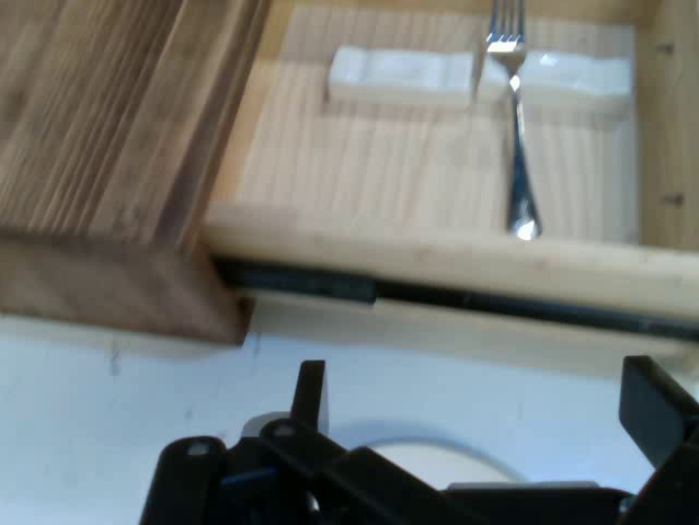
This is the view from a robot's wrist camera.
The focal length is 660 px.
Is the white block at (398, 77) in excess of 34 centimetres from the lens?
yes
For this image, determine the depth of the fork at (515, 130). [cm]
around 49.0 centimetres
Give an estimate of the distance between the white block at (398, 77) and the surface at (47, 191). [cm]
around 26.8 centimetres
